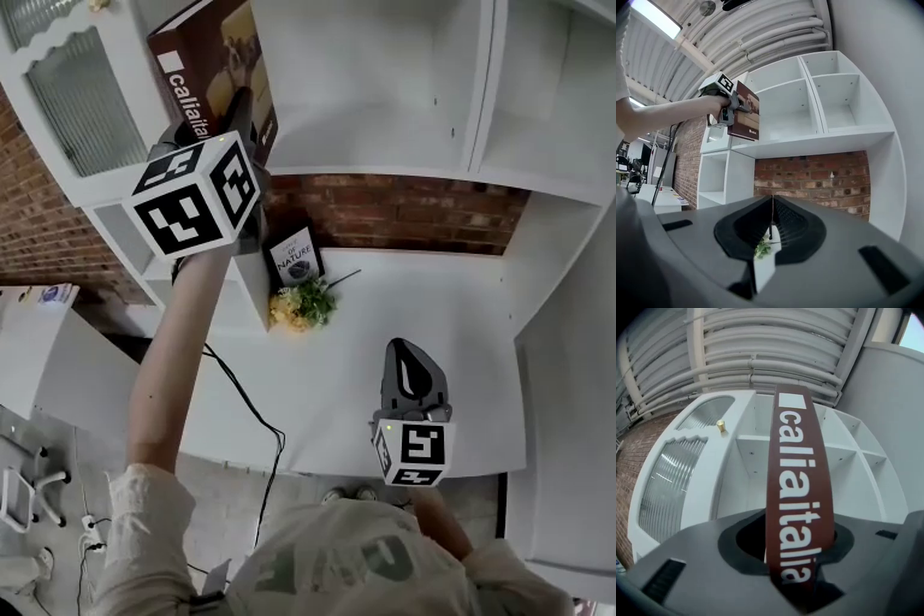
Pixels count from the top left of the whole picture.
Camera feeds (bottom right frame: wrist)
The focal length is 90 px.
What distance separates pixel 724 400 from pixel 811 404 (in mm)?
422

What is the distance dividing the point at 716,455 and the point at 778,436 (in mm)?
140

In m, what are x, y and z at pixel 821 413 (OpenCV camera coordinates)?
(0.281, -0.280, 0.422)

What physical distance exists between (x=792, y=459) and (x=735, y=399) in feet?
1.251

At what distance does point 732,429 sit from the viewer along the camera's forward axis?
209 mm

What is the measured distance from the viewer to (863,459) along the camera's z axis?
0.695 feet

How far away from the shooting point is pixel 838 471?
0.323m

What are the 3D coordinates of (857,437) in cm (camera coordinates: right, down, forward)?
(58.2, -17.0, 43.9)

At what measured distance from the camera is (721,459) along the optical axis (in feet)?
0.531

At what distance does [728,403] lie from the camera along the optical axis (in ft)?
1.163

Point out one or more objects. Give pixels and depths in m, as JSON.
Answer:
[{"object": "shelf", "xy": [754, 459], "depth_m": 0.285}]

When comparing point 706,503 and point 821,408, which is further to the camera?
point 821,408

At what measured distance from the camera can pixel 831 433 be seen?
0.376m

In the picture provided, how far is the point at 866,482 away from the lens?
0.185 meters

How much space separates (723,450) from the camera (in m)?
0.173

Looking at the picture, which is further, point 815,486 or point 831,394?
point 831,394

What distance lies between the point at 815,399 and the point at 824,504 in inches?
48.71

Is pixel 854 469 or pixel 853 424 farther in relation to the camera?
pixel 853 424
